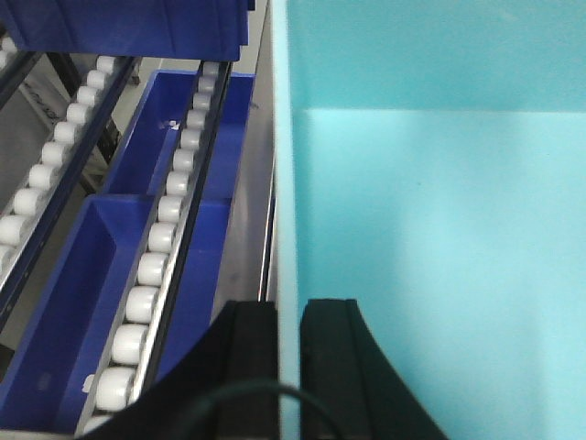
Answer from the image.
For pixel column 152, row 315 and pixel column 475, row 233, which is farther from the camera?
pixel column 152, row 315
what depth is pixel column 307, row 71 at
22.3cm
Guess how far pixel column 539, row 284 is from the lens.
20.2cm
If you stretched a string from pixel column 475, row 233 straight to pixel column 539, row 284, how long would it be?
3.5cm
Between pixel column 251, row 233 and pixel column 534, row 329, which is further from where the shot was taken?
pixel column 251, row 233
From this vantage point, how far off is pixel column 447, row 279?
20.2cm
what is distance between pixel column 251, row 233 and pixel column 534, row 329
23.6cm
